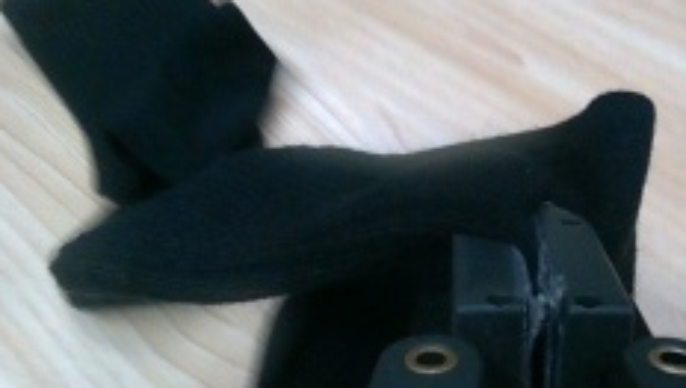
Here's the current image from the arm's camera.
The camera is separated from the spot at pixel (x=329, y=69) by 27.4 centimetres.
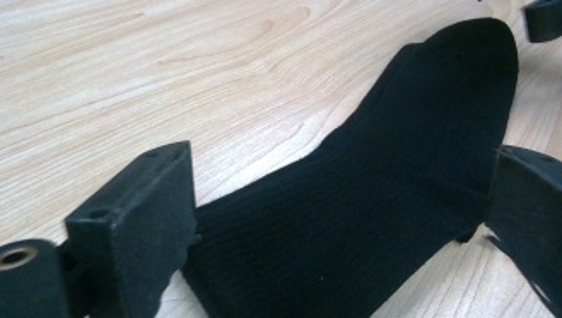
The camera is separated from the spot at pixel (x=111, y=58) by 24.0 centimetres.
